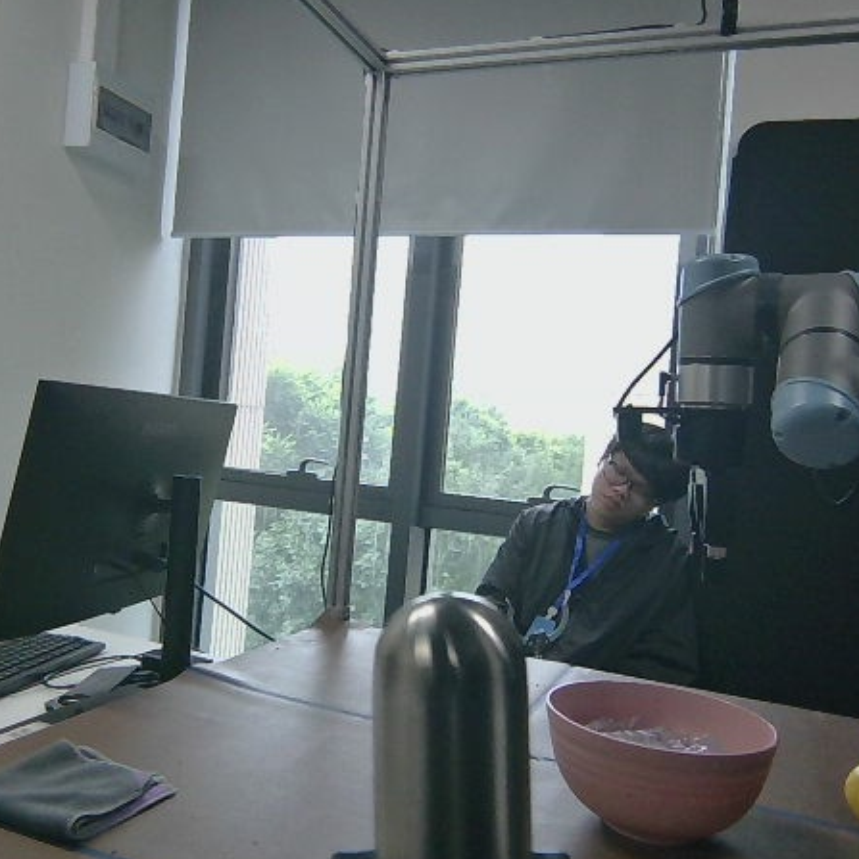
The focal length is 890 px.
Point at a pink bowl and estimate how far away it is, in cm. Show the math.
Position in the image: (663, 792)
Endpoints: (553, 745), (762, 783)
Size in pixels = √((762 − 553)² + (783 − 745)²) = 212 px
Physical size ≈ 16.9 cm
Depth = focal length × physical size ÷ size in pixels = 890 × 16.9 ÷ 212 = 70.9 cm
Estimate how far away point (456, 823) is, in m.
0.12
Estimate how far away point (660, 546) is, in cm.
217.8
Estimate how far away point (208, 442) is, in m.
1.47
